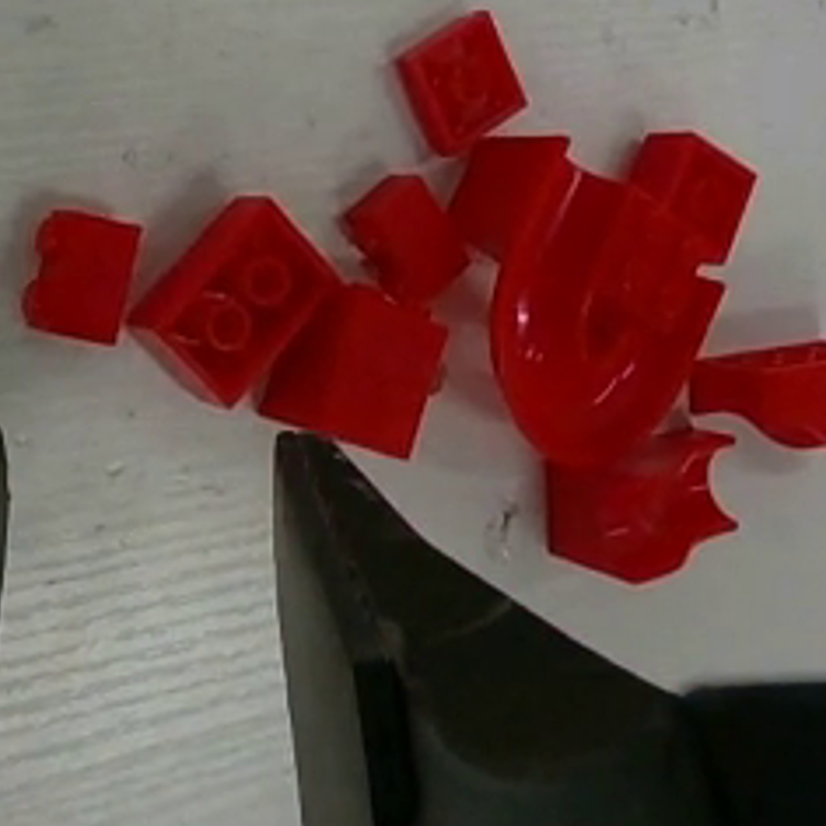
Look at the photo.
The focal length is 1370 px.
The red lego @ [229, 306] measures 1.8 centimetres across.
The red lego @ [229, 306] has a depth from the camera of 17.8 centimetres.
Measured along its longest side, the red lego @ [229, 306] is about 2.5 centimetres.
